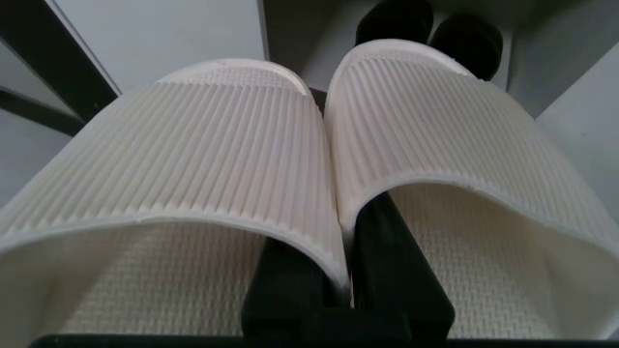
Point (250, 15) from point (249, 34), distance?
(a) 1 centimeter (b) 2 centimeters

b

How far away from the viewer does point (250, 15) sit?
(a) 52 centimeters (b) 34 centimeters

b

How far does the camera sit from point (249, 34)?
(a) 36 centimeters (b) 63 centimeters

a

